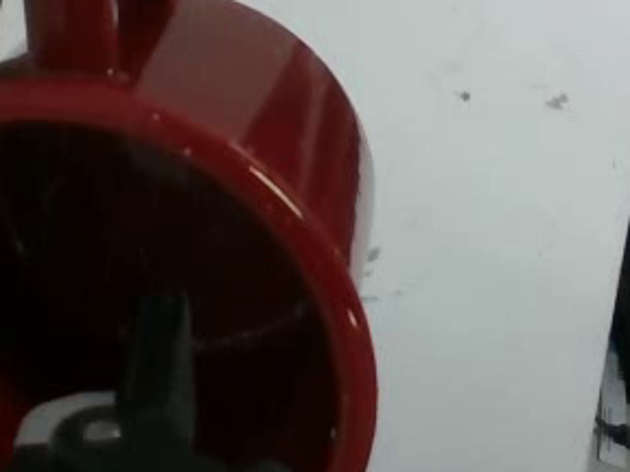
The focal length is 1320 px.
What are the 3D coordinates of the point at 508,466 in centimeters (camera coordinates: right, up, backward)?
(7.2, -8.6, -50.4)

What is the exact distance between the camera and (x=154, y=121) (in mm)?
186

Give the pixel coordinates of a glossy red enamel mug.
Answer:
(217,182)

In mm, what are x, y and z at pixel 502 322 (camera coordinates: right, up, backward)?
(74, -34, -533)

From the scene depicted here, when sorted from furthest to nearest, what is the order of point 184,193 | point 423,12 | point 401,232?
point 423,12 → point 401,232 → point 184,193

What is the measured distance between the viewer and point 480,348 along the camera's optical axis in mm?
524

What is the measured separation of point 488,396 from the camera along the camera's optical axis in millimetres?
515

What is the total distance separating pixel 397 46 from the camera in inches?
22.86

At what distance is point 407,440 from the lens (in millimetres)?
493

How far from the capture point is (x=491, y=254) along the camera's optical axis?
0.546m

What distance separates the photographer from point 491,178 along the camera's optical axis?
1.854 ft

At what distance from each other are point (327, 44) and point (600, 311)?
0.160 metres

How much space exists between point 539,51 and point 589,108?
3.5 centimetres

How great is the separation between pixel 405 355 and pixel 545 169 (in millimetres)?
121

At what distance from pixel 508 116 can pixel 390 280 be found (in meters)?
0.109

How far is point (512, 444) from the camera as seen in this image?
20.06 inches

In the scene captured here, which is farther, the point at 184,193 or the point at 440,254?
the point at 440,254
